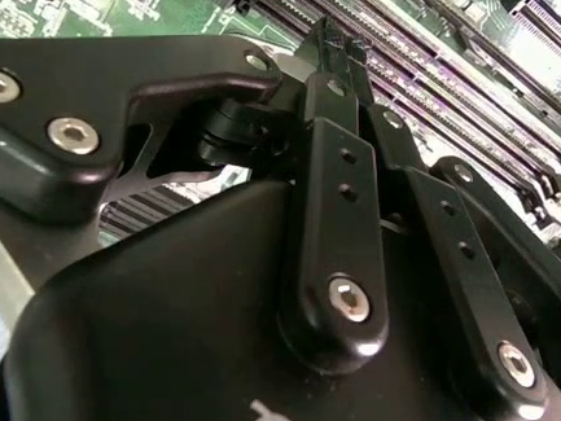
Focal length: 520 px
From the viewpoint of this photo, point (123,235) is 232 mm away.
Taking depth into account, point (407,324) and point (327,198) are 24 mm apart.
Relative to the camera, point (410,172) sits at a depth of 109 mm.
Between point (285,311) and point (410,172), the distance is 51 mm.
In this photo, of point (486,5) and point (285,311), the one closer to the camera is point (285,311).
